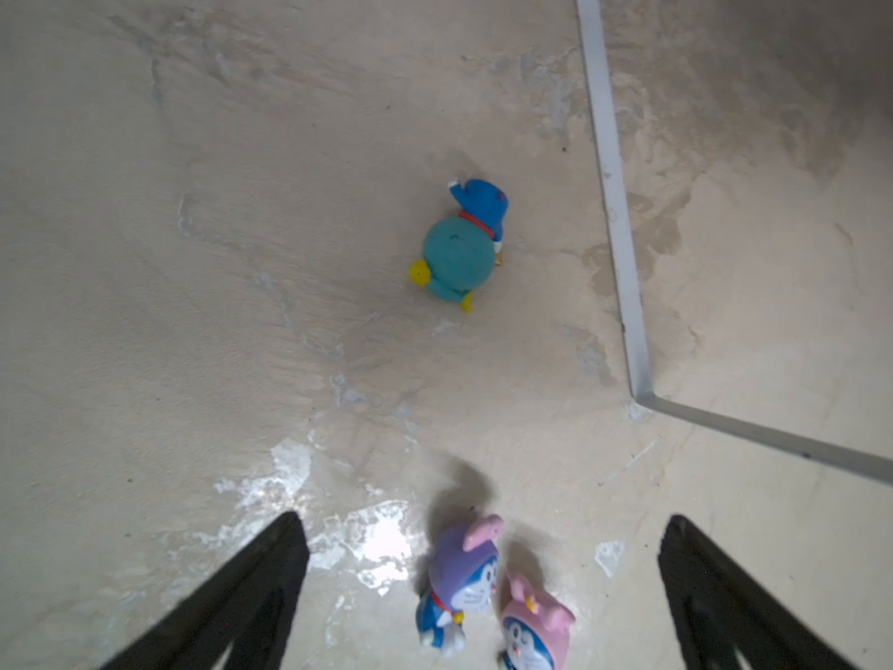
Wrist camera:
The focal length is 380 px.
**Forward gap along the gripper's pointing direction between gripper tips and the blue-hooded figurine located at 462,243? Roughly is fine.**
around 8 cm

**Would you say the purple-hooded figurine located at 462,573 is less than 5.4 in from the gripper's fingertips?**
yes

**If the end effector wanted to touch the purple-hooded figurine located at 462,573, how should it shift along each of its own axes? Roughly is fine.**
1 cm left; 5 cm down; 3 cm forward

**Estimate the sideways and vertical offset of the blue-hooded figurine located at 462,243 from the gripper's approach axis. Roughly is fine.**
1 cm left; 5 cm up

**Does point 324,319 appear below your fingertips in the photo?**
no

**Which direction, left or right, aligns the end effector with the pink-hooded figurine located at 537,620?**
right

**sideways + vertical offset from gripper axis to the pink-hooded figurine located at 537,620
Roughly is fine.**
2 cm right; 8 cm down

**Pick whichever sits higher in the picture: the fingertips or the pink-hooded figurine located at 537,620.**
the fingertips

